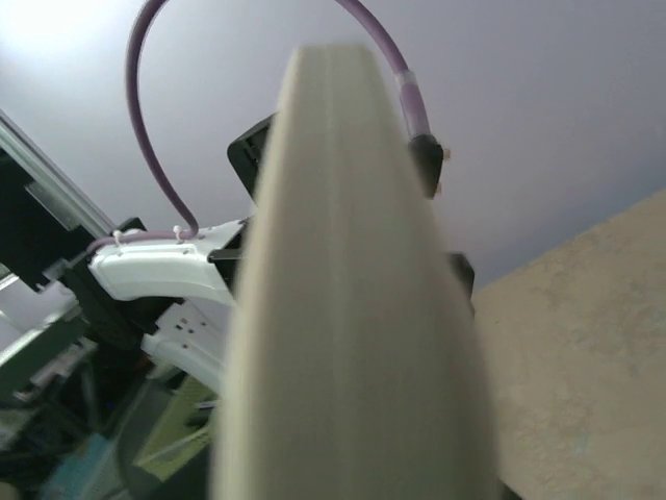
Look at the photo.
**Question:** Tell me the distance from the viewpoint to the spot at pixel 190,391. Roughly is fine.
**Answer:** The estimated depth of the spot at pixel 190,391 from the camera is 1.00 m.

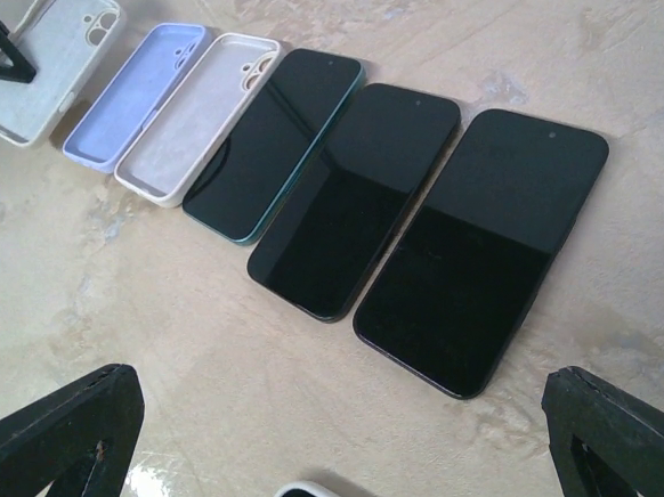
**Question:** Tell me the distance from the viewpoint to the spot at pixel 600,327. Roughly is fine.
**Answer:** The estimated depth of the spot at pixel 600,327 from the camera is 0.19 m.

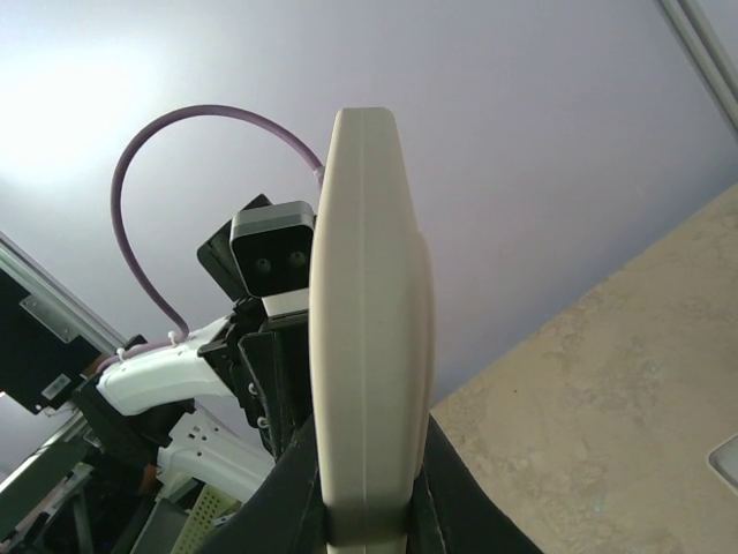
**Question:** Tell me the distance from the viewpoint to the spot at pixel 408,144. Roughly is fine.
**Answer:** The estimated depth of the spot at pixel 408,144 from the camera is 0.70 m.

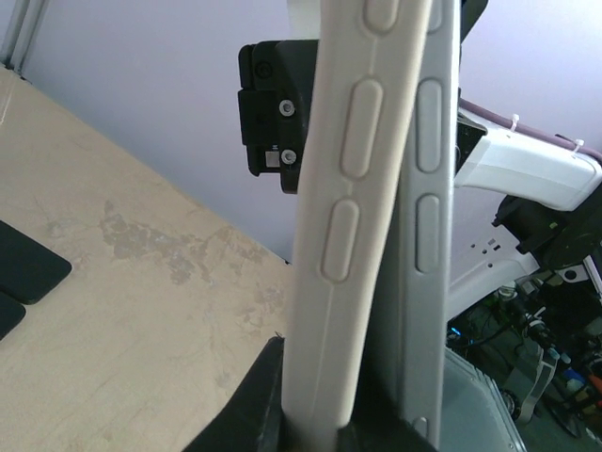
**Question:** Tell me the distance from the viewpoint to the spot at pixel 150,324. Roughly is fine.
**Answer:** The estimated depth of the spot at pixel 150,324 from the camera is 0.44 m.

